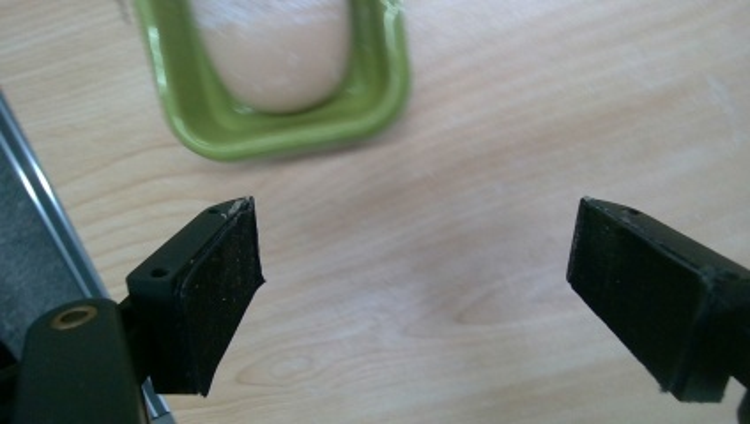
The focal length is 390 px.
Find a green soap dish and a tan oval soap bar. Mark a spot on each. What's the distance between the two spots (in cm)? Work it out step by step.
Green soap dish: at (225, 131), depth ≈ 15.3 cm
Tan oval soap bar: at (276, 41), depth ≈ 14.1 cm
Difference across the image ≈ 3.9 cm
Depth difference = 15.3 - 14.1 = 1.2 cm
Total distance = √(difference across the image² + depth difference²) = √(3.9² + 1.2²) = 4.1 cm
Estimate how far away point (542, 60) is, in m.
0.167
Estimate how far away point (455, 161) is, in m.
0.179
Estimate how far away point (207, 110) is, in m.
0.156
